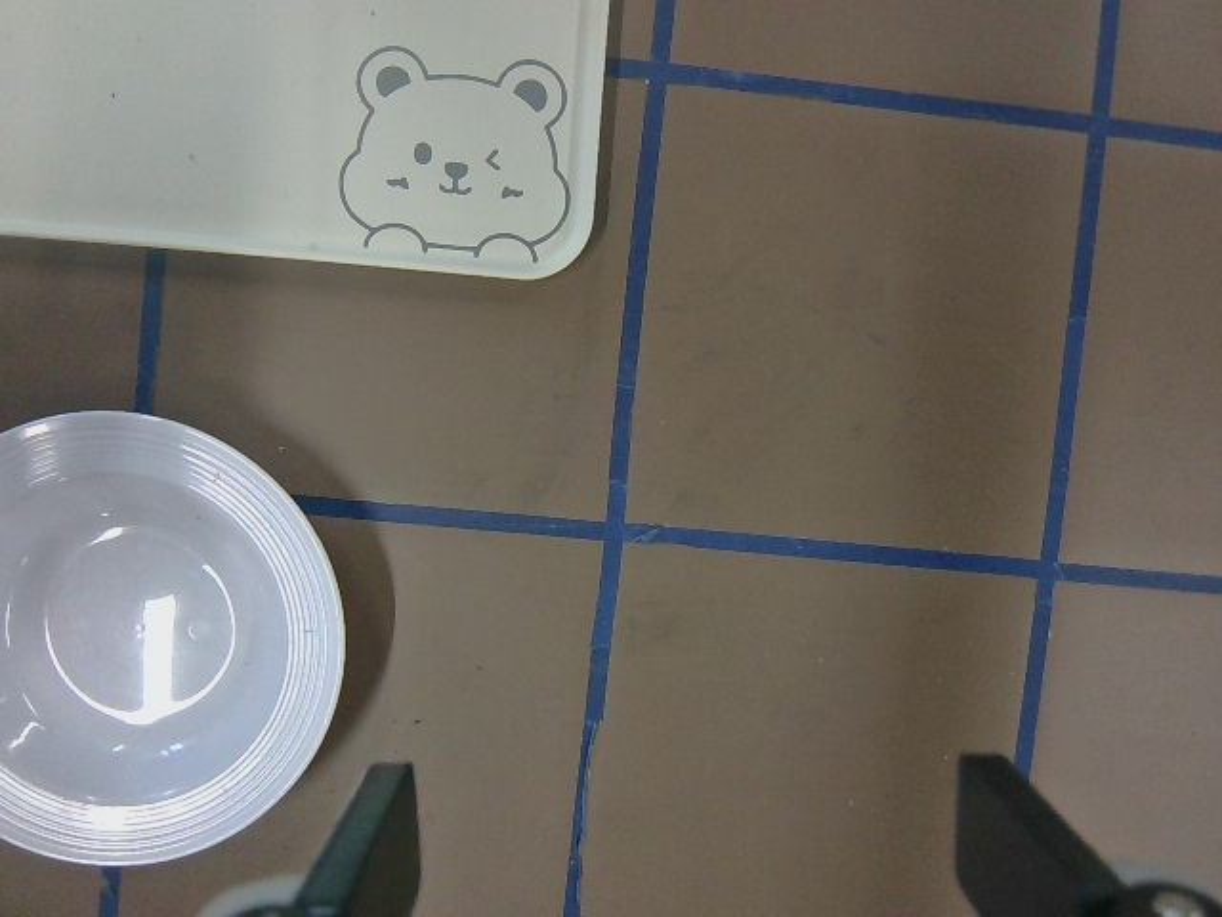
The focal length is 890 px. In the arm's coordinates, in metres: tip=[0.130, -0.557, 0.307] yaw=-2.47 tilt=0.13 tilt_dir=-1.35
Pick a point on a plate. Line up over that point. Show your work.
Plate: at (172, 639)
Going straight down, the gripper lands at: (607, 571)
Offset right in the image ≈ -0.225 m
Offset up in the image ≈ -0.028 m
Image right, in the arm's axes = (cos(yaw), sin(yaw)) = (cos(-2.47), sin(-2.47)) = (-0.783, -0.622)
Image up, in the arm's axes = (-sin(yaw), cos(yaw)) = (0.622, -0.783)
Move = offset right × image right + offset up × image up = -0.225 × (-0.783, -0.622) + (-0.028) × (0.622, -0.783) = (0.159, 0.162) m
New position = tip + move = (0.130, -0.557) + (0.159, 0.162) = (0.289, -0.395) m
Length of the move = √(0.159² + 0.162²) = 0.227 m
Lined up to begin with (within 0.02 m)? 0.227 ≥ 0.02, so no
